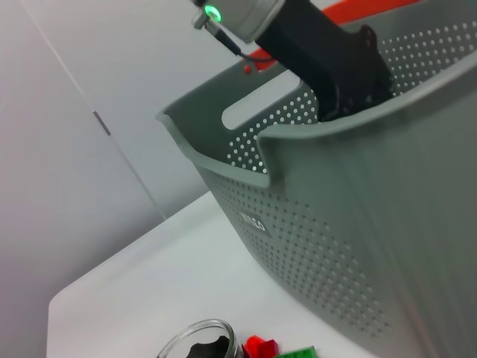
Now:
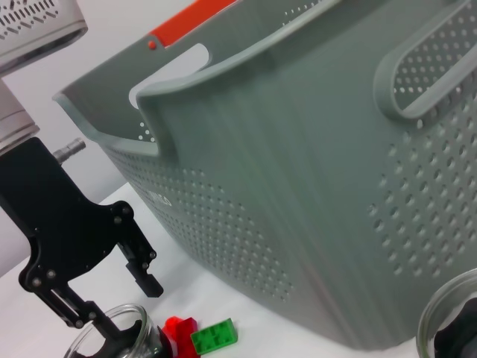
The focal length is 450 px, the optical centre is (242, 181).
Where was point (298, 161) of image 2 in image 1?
[417, 211]
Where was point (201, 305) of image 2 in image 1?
[282, 328]
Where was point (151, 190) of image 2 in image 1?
[244, 213]
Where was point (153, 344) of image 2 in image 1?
out of view
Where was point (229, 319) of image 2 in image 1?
[312, 347]
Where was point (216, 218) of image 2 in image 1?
[314, 250]
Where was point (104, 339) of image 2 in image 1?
[189, 349]
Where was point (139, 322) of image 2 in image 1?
[224, 338]
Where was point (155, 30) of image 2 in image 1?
[251, 55]
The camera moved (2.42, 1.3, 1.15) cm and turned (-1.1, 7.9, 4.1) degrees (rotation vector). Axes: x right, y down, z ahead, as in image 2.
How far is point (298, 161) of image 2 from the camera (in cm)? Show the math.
Match in image 1: (417, 211)
Lens distortion: small
With the camera's turn undone = (417, 211) rotated by (1.1, -7.9, -4.1) degrees = (350, 191)
Parallax in x = 350 − 298 = 52 px
Pixels from centre = 350 − 242 = 108 px
Depth = (focal length × move right − pixels from centre × move ahead) / parallax = (450 × 2.42 − 108 × 1.15) / 52 = (1089 − 124.2) / 52 = 964.8 / 52 = 18.6 cm
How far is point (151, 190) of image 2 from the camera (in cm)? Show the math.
Match in image 1: (244, 213)
Lens distortion: small
With the camera's turn undone = (244, 213) rotated by (1.1, -7.9, -4.1) degrees = (184, 207)
Parallax in x = 184 − 151 = 33 px
Pixels from centre = 184 − 242 = -58 px
Depth = (focal length × move right − pixels from centre × move ahead) / parallax = (450 × 2.42 − (-58) × 1.15) / 33 = (1089 − (-66.7)) / 33 = 1155.7 / 33 = 35.0 cm
